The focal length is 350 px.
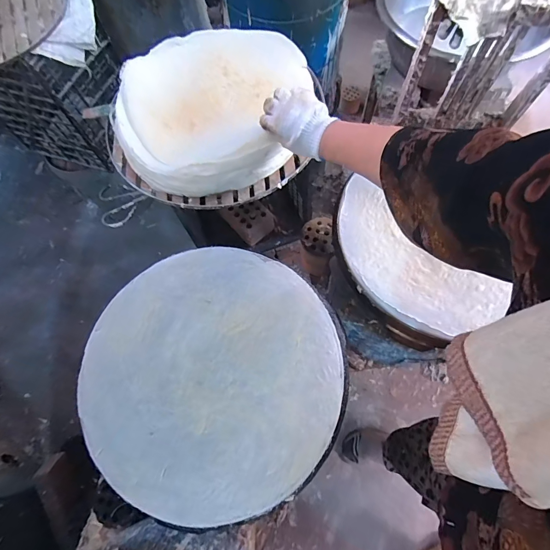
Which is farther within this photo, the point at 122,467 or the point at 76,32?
the point at 76,32

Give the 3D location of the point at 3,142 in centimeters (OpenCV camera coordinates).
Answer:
(-143.4, -70.1, 184.7)

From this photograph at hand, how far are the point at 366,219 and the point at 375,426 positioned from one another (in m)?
0.978

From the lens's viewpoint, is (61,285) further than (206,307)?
Yes

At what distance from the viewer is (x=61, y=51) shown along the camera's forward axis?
89.8 cm

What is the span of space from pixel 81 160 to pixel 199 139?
804 millimetres

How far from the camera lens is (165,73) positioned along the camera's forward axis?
29.48 inches

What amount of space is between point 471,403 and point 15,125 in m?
1.482

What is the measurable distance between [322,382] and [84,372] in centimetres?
35.0

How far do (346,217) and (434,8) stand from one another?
21.25 inches

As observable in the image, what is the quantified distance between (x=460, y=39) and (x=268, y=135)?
536 mm

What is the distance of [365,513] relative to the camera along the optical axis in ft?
3.896

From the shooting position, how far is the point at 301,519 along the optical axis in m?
1.176

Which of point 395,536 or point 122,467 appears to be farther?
point 395,536

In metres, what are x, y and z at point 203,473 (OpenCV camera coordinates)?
(-0.094, 0.263, 0.462)

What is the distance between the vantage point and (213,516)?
44.7 centimetres

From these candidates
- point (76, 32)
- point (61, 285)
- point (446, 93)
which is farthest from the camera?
point (61, 285)

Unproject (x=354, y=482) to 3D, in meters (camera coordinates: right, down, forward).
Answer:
(0.277, 0.718, 1.210)

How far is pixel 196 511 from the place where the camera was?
450 mm

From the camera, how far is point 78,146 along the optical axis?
1.164m

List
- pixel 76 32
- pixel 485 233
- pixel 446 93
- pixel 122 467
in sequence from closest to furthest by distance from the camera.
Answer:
pixel 485 233, pixel 122 467, pixel 76 32, pixel 446 93

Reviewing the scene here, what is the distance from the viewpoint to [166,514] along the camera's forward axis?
45.3 centimetres

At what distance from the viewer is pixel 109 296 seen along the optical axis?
155.1 centimetres
